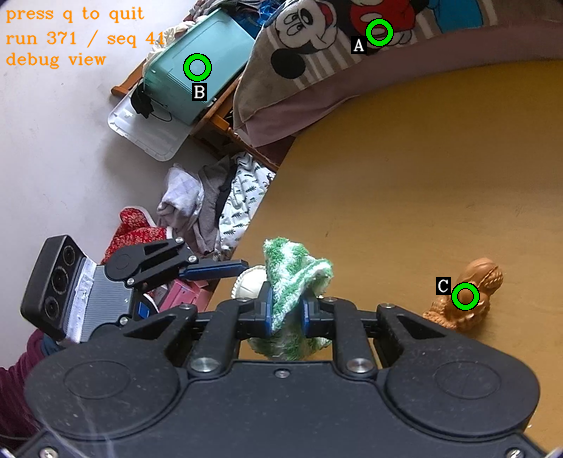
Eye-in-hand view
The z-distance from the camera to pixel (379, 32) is 253 mm.
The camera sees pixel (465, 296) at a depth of 118 mm.
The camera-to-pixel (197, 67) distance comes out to 828 mm.
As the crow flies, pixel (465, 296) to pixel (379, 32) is 321 mm.
